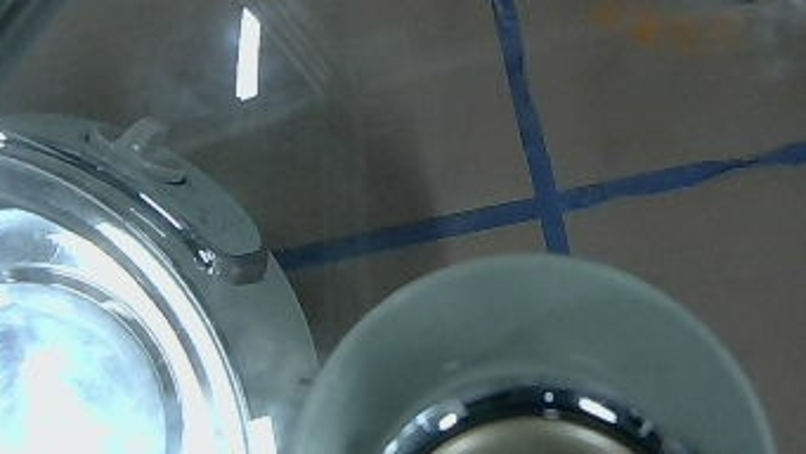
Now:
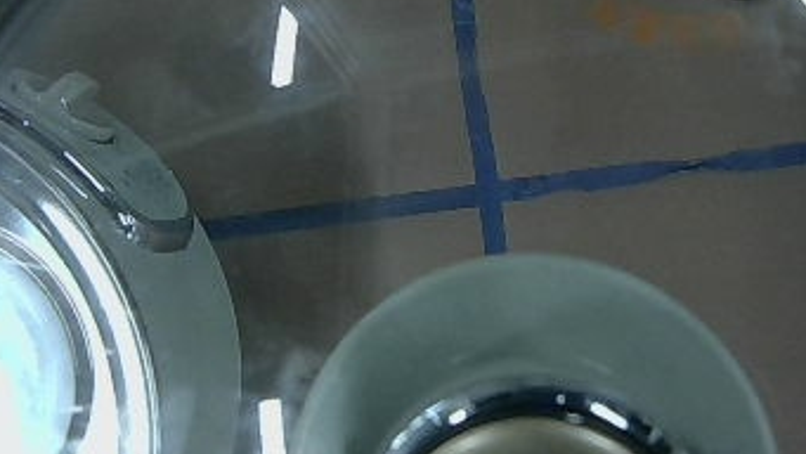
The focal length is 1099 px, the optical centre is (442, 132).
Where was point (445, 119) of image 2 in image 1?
[499, 136]
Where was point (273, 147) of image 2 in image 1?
[335, 177]
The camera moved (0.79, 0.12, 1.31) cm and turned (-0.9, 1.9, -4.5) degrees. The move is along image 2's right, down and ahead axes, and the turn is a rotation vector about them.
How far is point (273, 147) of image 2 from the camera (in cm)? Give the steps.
Match in image 1: (335, 177)
Lens distortion: small
Corrected for the turn = (335, 177) rotated by (0.9, -1.9, 4.5) degrees = (296, 150)
Parallax in x = 296 - 273 = 23 px
Pixels from centre = 296 - 442 = -146 px
Depth = (focal length · move right - pixels from centre · move ahead) / parallax = (1099 · 0.79 - (-146) · 1.31) / 23 = (868.21 - (-191.26)) / 23 = 1059.47 / 23 = 46.1 cm
